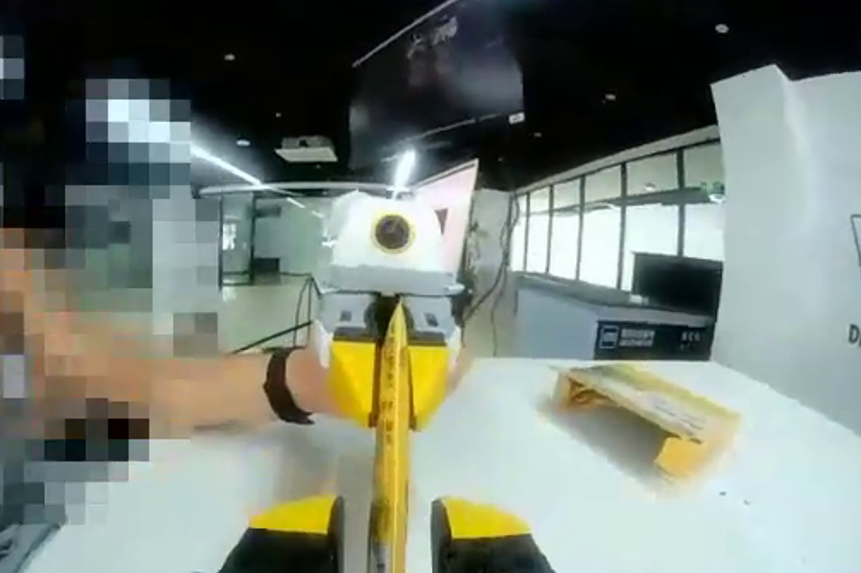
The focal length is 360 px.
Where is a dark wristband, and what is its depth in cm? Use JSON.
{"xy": [280, 402], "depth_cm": 30.8}
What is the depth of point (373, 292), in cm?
24.4
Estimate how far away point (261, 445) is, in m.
0.34
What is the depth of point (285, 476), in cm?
29.6
